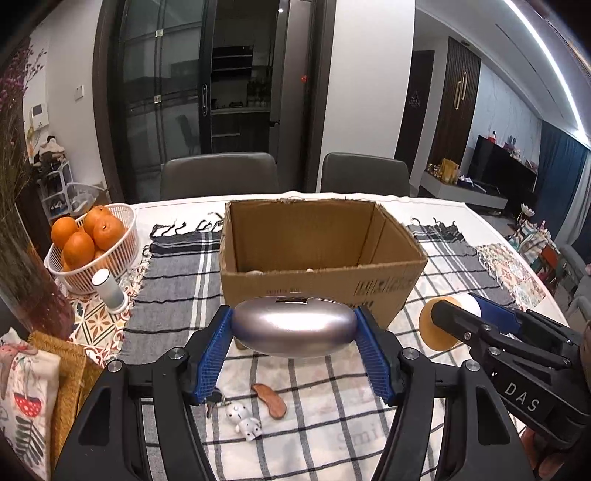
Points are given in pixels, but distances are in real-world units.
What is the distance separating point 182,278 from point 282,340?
1.143 ft

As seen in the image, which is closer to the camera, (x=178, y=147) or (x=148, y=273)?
(x=148, y=273)

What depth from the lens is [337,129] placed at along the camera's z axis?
131.8 cm

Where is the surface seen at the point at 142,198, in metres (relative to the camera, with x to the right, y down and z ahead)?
(-1.191, -0.422, 1.471)

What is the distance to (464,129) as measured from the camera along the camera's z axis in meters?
2.014

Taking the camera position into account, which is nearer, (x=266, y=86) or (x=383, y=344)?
(x=383, y=344)

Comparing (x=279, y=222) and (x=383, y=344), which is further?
(x=279, y=222)

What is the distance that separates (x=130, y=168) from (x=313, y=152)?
4.440 feet

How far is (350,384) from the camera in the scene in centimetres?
26.0

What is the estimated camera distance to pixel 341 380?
10.43 inches

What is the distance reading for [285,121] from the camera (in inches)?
56.66

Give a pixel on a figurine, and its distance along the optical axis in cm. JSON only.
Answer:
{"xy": [244, 422], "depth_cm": 19.8}

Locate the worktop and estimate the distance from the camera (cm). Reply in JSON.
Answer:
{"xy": [455, 212], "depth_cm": 71.8}

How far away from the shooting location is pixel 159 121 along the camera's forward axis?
44.94 inches

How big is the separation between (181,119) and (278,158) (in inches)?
30.84

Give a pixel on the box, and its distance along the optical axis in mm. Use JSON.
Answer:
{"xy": [318, 241], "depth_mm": 369}

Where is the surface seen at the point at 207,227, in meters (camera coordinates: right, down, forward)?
(-0.203, -0.057, 0.511)

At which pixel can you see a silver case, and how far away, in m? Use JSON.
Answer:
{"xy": [294, 328], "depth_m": 0.096}

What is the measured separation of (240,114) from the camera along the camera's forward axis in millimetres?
2735

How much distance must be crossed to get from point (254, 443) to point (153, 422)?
0.435ft

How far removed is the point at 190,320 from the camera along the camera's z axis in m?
0.317
